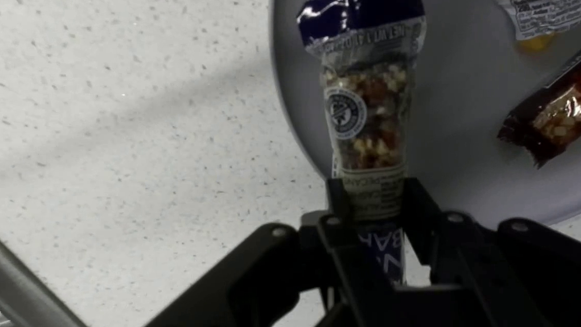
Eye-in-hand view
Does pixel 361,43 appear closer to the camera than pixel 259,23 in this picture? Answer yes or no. Yes
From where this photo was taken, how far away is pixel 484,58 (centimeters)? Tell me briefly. Roughly 20.1 centimetres.
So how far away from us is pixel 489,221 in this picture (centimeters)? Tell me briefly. Looks like 24.9 centimetres.
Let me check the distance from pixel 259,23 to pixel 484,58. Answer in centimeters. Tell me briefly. About 12.3 centimetres apart.
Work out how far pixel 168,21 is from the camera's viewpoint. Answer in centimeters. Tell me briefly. Close to 18.9 centimetres.
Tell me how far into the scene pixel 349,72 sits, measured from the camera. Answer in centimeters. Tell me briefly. 13.6 centimetres, roughly.
